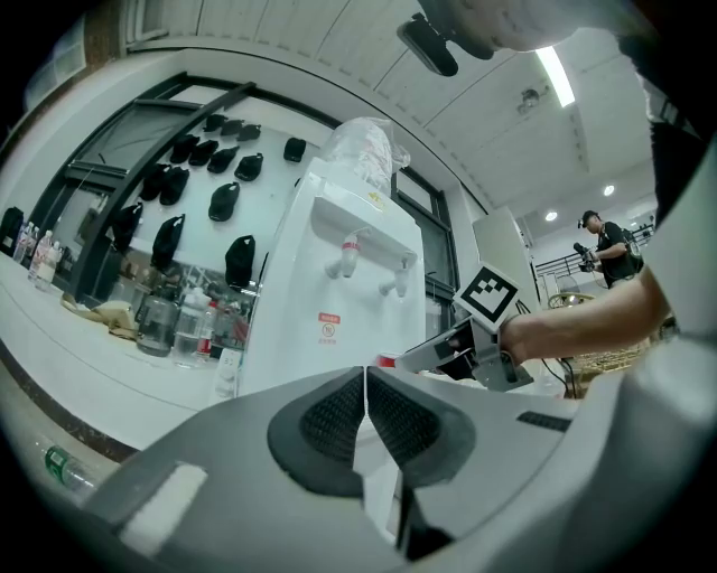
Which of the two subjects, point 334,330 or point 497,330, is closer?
point 497,330

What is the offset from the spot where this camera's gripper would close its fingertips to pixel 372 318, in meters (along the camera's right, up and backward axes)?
(0.011, -0.003, -0.170)

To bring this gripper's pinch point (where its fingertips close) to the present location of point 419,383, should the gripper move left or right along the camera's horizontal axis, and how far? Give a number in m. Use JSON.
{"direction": "right", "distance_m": 0.024}

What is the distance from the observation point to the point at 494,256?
4.338 feet

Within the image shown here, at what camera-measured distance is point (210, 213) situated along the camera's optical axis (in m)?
0.66

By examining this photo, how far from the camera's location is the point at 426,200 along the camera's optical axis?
1.94 meters

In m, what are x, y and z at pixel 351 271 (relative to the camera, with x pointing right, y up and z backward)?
(-0.013, 0.018, -0.224)

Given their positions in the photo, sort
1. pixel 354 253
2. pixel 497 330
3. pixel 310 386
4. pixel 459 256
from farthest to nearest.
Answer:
pixel 459 256 → pixel 354 253 → pixel 497 330 → pixel 310 386

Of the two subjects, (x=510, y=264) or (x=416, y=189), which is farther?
(x=416, y=189)

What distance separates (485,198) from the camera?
89.82 inches

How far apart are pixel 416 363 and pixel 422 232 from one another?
156.4cm

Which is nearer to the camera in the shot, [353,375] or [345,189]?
[353,375]

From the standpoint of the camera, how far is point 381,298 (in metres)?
0.31

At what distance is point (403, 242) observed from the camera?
1.088 feet

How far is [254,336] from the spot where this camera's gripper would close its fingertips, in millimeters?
119

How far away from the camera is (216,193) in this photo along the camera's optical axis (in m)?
0.66

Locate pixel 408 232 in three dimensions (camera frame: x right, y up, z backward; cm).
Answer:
(10.3, 11.6, -35.3)

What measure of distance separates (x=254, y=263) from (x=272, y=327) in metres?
0.76

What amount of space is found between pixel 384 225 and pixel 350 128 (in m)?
0.45

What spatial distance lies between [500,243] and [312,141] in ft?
6.26

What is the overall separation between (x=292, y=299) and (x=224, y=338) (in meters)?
0.76

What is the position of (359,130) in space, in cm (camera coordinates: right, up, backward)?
(-0.7, 51.6, -44.6)

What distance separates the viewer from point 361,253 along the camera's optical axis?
0.984ft

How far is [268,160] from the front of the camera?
910 millimetres

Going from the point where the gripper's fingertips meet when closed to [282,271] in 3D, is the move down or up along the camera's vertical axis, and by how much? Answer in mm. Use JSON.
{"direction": "up", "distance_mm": 69}

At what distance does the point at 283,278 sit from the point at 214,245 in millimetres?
827

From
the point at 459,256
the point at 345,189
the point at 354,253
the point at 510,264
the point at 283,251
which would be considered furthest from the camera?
the point at 459,256
